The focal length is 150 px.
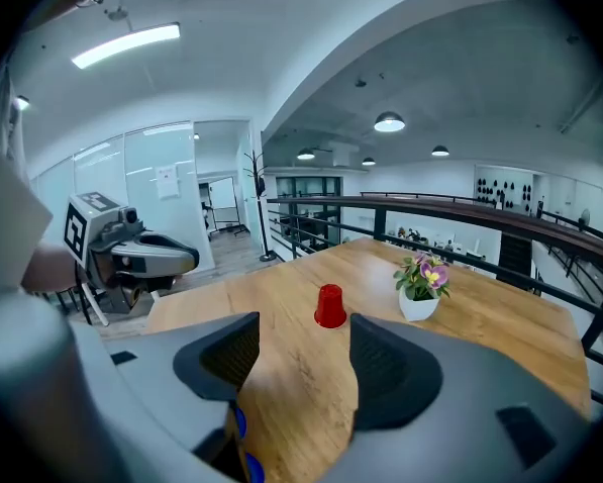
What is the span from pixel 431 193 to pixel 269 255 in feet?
17.65

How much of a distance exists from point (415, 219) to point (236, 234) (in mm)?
5927

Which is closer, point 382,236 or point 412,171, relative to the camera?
point 382,236

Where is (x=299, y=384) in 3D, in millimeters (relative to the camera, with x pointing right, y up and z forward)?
(-4, -227, 191)

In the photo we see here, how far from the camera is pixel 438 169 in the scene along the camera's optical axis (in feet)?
11.69

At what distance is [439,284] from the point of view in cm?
20.9

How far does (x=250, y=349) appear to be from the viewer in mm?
77

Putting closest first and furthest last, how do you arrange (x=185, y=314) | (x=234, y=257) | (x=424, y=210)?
(x=185, y=314) < (x=424, y=210) < (x=234, y=257)

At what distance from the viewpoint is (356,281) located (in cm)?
44.8

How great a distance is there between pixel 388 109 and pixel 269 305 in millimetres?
4408

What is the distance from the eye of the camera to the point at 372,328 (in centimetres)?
6.7

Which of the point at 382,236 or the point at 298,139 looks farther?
the point at 298,139

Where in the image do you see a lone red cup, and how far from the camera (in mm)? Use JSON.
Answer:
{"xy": [329, 306], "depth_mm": 286}

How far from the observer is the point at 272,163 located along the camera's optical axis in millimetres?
4604

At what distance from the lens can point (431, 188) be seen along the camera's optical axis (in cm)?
396.7

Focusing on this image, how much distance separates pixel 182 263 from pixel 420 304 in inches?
15.54

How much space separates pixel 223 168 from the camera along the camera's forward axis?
4.00m

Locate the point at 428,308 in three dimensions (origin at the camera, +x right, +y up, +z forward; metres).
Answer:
(0.260, -0.138, 0.243)
